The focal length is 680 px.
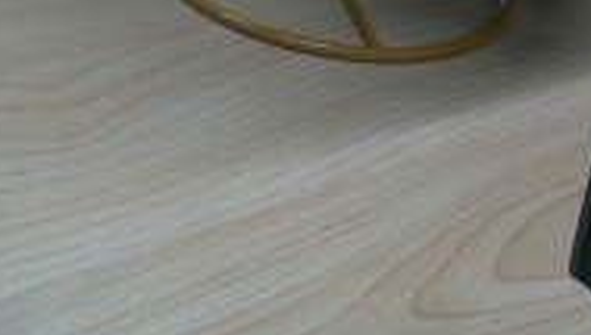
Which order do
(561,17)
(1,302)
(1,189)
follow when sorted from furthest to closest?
(561,17) > (1,189) > (1,302)

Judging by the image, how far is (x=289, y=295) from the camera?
17.3 cm

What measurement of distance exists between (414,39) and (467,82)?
30 millimetres

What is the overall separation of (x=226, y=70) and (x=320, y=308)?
0.330ft

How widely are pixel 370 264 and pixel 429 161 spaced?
0.05 meters

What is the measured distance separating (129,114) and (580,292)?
0.448 ft

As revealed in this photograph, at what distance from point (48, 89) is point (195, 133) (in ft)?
0.17

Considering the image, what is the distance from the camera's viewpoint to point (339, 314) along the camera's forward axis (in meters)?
0.17

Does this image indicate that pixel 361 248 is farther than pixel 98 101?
No

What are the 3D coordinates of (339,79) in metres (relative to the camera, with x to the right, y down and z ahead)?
(0.015, -0.032, 0.248)

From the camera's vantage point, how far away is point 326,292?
0.18 metres

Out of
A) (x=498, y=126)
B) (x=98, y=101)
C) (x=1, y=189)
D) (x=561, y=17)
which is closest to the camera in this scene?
(x=1, y=189)

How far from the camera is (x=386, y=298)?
17.8 centimetres

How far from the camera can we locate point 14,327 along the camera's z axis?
5.89 inches

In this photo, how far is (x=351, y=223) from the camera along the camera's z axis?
0.20m

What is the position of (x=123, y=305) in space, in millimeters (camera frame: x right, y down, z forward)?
(-41, 33, 160)

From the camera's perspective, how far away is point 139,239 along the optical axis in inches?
6.93

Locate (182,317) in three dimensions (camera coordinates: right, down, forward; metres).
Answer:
(-0.027, 0.036, 0.161)

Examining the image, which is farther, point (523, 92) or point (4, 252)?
point (523, 92)

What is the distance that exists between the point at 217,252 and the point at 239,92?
71 mm

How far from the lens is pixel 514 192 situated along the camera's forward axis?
0.714 feet

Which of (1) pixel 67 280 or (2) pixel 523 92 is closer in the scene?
(1) pixel 67 280

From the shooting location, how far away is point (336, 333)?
0.17m
